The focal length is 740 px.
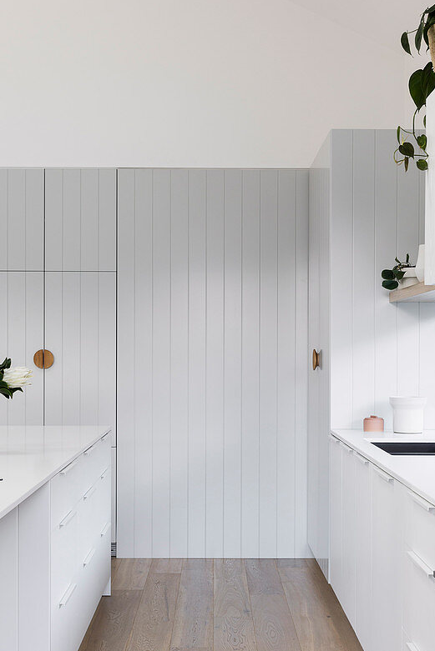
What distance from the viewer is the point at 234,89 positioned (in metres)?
4.54

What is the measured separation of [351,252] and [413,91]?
0.91 metres

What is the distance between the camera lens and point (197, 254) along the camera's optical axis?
4457 mm

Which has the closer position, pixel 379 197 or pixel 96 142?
pixel 379 197

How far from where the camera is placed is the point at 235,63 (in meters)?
4.55

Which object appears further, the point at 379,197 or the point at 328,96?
the point at 328,96

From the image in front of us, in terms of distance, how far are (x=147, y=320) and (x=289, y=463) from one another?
121 centimetres

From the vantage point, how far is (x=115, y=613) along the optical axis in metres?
3.41

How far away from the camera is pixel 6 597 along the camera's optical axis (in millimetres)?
2206

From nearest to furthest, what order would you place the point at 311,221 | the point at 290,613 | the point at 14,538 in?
the point at 14,538
the point at 290,613
the point at 311,221

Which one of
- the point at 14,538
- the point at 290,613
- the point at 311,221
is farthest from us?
the point at 311,221

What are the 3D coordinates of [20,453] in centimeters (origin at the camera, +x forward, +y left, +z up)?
(270, 72, -47)

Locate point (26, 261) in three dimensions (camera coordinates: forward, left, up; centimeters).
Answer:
(446, 113, 38)

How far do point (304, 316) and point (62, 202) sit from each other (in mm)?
1579

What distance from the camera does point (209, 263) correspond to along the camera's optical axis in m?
4.46

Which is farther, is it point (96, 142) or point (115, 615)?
point (96, 142)

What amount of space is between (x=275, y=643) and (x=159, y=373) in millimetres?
1845

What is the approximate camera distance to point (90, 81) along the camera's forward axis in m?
4.57

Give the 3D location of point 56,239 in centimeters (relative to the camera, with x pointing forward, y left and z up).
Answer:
(446, 95, 50)

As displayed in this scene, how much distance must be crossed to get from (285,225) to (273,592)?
82.9 inches

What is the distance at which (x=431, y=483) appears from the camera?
6.91 ft

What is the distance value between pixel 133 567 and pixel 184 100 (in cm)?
276

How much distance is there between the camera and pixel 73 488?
2674 millimetres
